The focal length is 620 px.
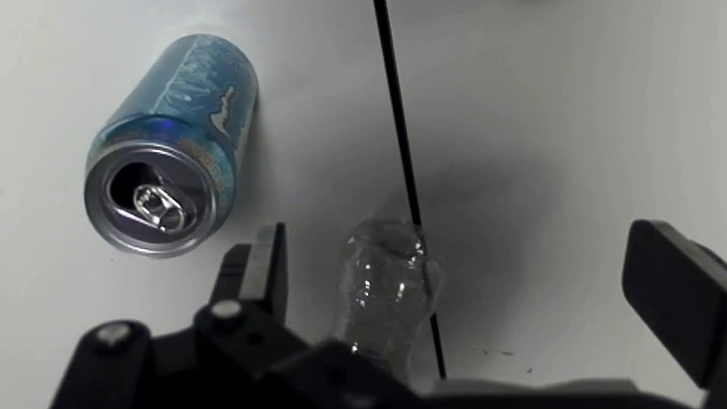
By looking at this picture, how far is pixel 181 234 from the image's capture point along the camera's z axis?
0.850ft

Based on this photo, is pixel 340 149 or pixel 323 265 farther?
pixel 323 265

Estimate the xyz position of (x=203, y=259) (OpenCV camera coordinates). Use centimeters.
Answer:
(-12.0, 4.1, 46.1)

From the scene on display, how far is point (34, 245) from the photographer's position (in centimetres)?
44.3

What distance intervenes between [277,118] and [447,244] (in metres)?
0.160

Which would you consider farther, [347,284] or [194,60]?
[347,284]

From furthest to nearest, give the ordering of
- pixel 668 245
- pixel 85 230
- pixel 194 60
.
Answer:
pixel 85 230 > pixel 194 60 > pixel 668 245

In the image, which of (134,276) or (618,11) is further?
(134,276)

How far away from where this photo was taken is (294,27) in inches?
15.18

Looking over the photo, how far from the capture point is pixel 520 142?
43.8cm

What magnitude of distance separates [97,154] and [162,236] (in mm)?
43

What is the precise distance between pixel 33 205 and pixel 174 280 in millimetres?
113

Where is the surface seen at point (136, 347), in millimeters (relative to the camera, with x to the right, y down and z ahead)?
(-38, 24, 105)

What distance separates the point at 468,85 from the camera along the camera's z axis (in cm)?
41.4

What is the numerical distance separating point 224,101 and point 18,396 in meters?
0.365

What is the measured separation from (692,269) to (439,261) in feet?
1.134

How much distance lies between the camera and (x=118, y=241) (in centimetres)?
25.8

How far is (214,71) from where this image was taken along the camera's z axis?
1.061 feet

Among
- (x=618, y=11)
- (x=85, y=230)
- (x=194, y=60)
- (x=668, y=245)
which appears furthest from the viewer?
(x=85, y=230)

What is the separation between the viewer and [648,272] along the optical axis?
15.7 centimetres

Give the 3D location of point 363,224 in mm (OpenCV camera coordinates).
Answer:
(-1, 14, 448)

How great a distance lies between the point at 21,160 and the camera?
1.351ft

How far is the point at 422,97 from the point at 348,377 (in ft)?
1.118
